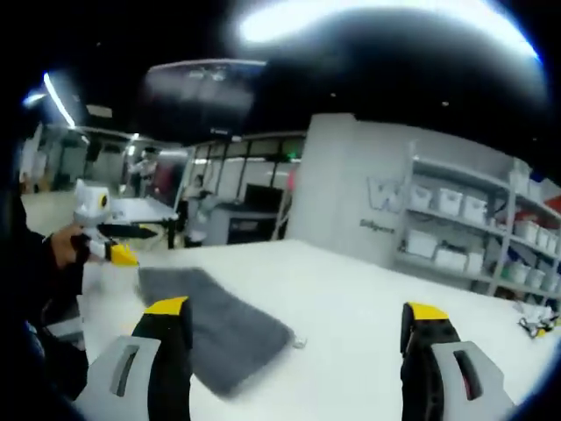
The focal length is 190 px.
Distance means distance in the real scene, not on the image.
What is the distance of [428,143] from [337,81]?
163.5 cm

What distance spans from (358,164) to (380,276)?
226.5cm

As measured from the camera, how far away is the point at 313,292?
544 mm

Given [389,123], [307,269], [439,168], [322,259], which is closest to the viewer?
[307,269]

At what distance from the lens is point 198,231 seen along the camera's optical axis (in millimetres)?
2403

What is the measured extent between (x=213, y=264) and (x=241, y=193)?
4060 mm

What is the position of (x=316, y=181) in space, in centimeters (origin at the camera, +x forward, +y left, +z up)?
(284.6, -37.7, 57.8)

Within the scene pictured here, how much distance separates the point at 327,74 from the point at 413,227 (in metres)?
2.443

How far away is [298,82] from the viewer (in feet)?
7.456

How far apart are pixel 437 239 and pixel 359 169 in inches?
62.62

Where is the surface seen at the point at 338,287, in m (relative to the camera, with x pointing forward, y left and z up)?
(0.617, -0.164, -0.242)

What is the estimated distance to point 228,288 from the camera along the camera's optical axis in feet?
1.496

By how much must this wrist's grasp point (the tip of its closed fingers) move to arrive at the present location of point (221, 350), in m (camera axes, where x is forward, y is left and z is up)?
(0.080, 0.116, -0.137)

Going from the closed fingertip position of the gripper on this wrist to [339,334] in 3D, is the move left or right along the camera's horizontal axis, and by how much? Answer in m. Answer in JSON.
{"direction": "right", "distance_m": 0.093}

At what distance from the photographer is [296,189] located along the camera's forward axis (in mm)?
2975

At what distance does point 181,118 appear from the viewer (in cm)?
53.2

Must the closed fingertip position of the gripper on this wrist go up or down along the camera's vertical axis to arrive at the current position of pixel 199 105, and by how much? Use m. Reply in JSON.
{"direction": "up", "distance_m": 0.477}

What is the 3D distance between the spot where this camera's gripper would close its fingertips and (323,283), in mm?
543

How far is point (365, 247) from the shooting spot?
2.594 meters

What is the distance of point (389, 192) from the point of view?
2451mm

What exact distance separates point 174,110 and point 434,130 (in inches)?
126.43

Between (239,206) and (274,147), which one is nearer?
(239,206)

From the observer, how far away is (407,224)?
230.6 cm

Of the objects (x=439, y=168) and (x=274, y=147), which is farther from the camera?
(x=274, y=147)

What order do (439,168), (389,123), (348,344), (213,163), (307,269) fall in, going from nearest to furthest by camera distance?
1. (348,344)
2. (307,269)
3. (439,168)
4. (389,123)
5. (213,163)

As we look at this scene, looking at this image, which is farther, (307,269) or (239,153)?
(239,153)

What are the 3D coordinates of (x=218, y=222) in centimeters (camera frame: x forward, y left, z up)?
(226.0, 95.0, -4.2)
